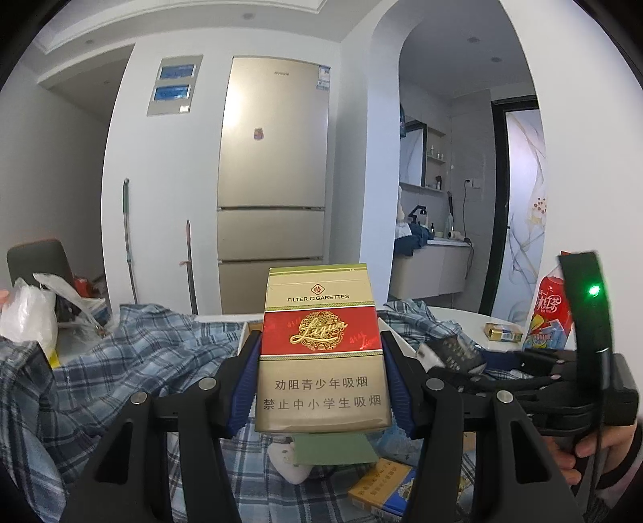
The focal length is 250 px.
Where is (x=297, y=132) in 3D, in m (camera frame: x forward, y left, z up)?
(1.066, 0.117, 0.676)

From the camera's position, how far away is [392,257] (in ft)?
4.95

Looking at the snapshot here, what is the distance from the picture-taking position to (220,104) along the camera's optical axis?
4.231ft

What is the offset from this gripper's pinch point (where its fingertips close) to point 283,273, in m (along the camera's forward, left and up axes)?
(0.001, 0.020, 0.034)

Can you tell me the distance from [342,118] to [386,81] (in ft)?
1.43

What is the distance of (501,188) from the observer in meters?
1.57

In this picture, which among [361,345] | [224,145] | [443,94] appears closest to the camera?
[361,345]

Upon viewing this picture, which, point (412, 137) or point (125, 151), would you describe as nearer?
point (125, 151)

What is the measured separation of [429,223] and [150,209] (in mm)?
2252

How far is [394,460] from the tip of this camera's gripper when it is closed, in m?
0.18

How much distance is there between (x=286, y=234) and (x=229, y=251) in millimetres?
284

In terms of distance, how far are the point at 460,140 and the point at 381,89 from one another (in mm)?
1185

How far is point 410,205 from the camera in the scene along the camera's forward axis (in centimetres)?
197.2

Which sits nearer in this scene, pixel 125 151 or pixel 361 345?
pixel 361 345

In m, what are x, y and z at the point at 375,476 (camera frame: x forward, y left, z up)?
(0.155, -0.047, -0.176)

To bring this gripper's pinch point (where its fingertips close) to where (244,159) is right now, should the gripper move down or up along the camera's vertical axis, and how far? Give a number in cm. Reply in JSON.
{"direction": "up", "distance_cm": 54.8}

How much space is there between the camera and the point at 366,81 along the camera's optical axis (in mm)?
1187

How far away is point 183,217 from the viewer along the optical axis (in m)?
1.41

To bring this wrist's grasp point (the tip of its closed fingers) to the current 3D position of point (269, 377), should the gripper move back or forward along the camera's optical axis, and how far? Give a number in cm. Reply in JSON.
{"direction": "back", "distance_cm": 3.7}

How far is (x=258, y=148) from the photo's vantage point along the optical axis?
1023 mm

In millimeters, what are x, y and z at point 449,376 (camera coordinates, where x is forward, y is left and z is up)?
(157, -97, -79)

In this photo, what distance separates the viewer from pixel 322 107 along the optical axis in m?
1.07

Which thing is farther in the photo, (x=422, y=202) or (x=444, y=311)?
(x=422, y=202)

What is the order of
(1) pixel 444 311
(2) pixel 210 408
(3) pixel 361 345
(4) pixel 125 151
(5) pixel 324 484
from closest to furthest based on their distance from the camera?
1. (2) pixel 210 408
2. (3) pixel 361 345
3. (5) pixel 324 484
4. (1) pixel 444 311
5. (4) pixel 125 151

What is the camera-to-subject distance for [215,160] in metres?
1.40

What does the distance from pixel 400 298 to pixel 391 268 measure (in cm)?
21.7

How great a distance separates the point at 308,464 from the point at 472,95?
275.6 cm
